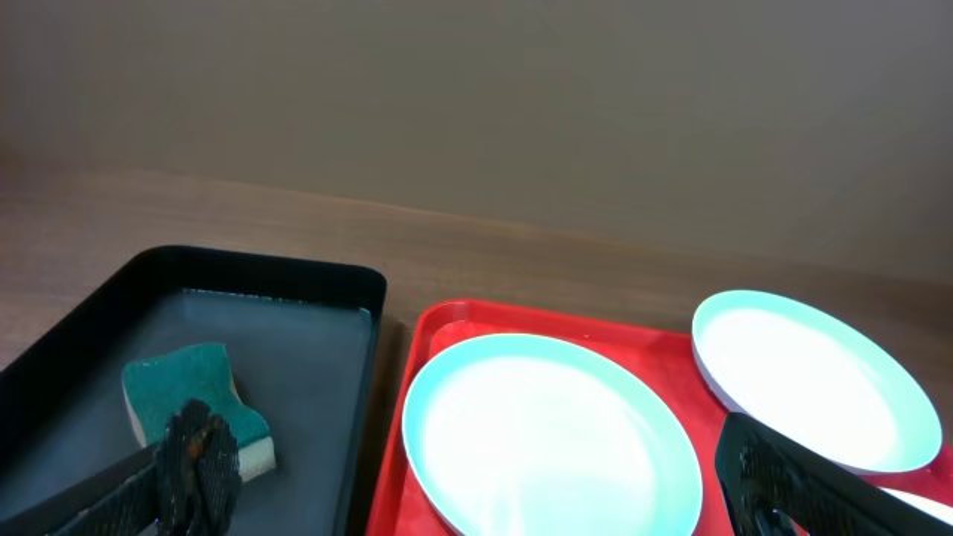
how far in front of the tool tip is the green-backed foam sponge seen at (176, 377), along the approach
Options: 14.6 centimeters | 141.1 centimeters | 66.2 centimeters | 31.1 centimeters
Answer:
14.6 centimeters
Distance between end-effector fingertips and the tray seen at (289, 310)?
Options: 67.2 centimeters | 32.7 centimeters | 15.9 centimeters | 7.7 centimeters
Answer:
32.7 centimeters
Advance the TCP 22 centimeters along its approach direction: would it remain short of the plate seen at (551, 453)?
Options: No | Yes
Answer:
No
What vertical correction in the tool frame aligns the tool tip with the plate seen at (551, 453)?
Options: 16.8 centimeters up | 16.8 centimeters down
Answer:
16.8 centimeters down
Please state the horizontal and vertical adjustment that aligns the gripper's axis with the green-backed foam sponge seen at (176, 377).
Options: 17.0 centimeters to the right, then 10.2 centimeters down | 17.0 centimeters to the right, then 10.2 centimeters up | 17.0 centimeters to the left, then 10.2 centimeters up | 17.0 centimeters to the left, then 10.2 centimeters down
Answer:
17.0 centimeters to the left, then 10.2 centimeters down
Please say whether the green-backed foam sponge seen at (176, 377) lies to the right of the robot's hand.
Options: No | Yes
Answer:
No
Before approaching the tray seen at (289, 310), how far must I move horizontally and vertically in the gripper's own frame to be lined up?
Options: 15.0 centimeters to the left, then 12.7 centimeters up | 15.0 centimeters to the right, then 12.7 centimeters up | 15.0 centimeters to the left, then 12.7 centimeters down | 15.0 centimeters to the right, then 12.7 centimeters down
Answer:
15.0 centimeters to the left, then 12.7 centimeters down
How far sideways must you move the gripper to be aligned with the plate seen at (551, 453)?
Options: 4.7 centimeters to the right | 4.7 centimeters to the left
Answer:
4.7 centimeters to the right
